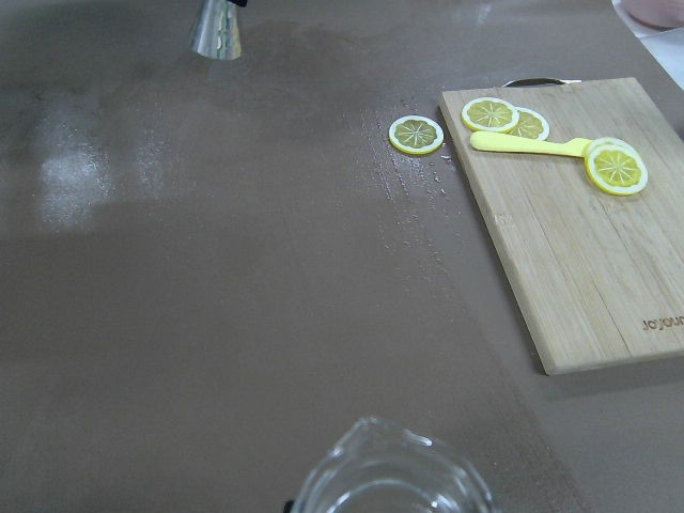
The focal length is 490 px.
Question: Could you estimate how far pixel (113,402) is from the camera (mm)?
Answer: 363 mm

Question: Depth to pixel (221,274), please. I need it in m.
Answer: 0.429 m

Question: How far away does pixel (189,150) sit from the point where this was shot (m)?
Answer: 0.512 m

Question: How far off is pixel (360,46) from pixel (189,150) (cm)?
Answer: 26.5 cm

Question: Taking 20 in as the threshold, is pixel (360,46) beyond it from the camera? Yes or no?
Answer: yes

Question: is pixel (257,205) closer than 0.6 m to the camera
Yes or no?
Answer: yes

